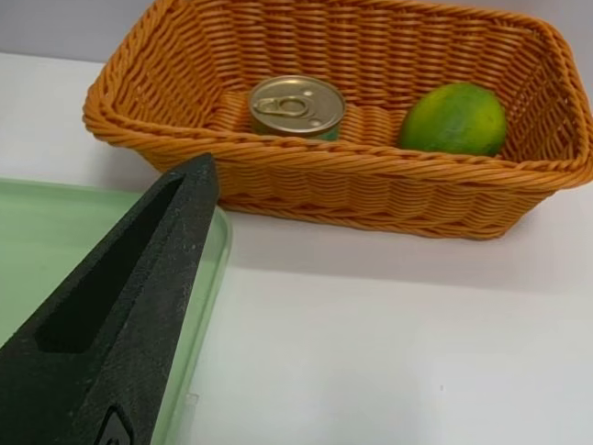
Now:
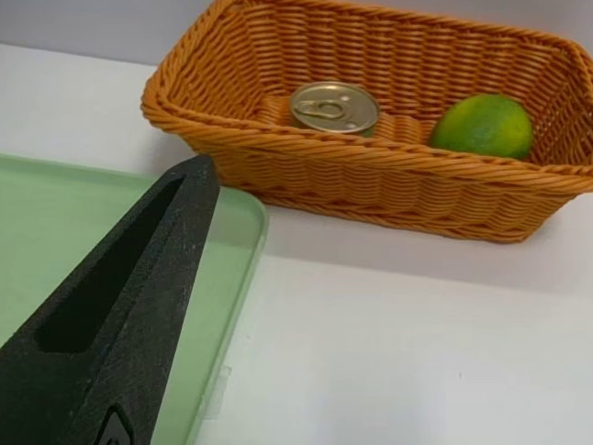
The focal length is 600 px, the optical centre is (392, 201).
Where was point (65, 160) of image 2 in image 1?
[10, 173]
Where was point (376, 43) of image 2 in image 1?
[339, 31]
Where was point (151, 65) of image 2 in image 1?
[96, 62]
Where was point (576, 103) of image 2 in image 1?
[551, 88]
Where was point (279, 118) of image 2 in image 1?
[239, 117]
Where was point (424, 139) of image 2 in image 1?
[394, 131]
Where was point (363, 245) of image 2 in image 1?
[334, 249]
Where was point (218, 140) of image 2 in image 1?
[170, 152]
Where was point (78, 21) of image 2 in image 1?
[16, 18]
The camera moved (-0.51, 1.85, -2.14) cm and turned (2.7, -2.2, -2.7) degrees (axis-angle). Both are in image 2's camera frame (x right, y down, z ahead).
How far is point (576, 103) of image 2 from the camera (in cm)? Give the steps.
In image 1: (551, 88)
Lens distortion: small
Corrected for the turn = (551, 88) rotated by (-2.7, 2.2, 2.7) degrees = (579, 124)
Disparity in y = 124 - 103 = 21 px
Pixels from centre = 124 - 201 = -77 px
Depth = (focal length * move down - pixels from centre * move ahead) / disparity = (600 * 1.85 - (-77) * (-2.14)) / 21 = (1110 - 164.78) / 21 = 945.22 / 21 = 45.0 cm
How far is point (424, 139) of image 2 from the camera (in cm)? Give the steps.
In image 1: (394, 131)
Lens distortion: small
Corrected for the turn = (394, 131) rotated by (-2.7, 2.2, 2.7) degrees = (420, 160)
Disparity in y = 160 - 139 = 21 px
Pixels from centre = 160 - 201 = -41 px
Depth = (focal length * move down - pixels from centre * move ahead) / disparity = (600 * 1.85 - (-41) * (-2.14)) / 21 = (1110 - 87.74) / 21 = 1022.26 / 21 = 48.7 cm
